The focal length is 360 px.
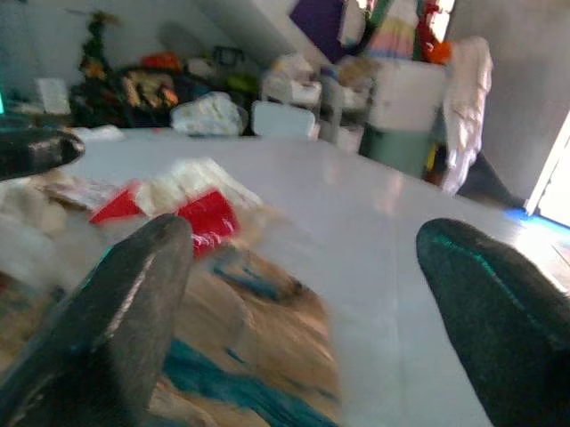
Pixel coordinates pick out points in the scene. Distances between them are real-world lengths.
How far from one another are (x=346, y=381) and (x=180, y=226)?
189 millimetres

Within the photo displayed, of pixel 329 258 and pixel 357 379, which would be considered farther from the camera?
pixel 329 258

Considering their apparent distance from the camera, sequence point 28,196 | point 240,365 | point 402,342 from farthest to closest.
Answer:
1. point 28,196
2. point 402,342
3. point 240,365

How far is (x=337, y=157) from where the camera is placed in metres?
0.84

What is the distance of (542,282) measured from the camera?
0.216 ft

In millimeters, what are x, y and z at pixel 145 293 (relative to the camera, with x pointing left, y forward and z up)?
(26, 67, -16)

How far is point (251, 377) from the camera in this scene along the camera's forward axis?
19.4cm

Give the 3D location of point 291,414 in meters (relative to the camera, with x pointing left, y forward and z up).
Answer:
(-0.004, 0.181, -0.103)

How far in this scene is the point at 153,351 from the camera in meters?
0.07

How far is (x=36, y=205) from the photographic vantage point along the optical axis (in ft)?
1.16

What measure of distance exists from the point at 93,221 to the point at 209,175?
129 millimetres

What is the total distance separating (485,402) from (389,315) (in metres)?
0.24

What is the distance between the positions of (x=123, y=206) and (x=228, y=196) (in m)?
0.13

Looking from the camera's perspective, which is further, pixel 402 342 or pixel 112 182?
pixel 112 182

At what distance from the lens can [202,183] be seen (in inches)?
15.74

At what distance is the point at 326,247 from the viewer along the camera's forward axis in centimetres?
39.9

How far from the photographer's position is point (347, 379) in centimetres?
23.6

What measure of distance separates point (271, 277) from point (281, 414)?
0.374 feet

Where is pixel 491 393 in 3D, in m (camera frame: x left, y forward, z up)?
(-0.042, 0.073, -0.037)

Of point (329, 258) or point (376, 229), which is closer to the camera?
point (329, 258)

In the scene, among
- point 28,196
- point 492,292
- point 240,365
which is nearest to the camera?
point 492,292

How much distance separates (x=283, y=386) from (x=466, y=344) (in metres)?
0.14

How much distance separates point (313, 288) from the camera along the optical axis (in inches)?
12.78
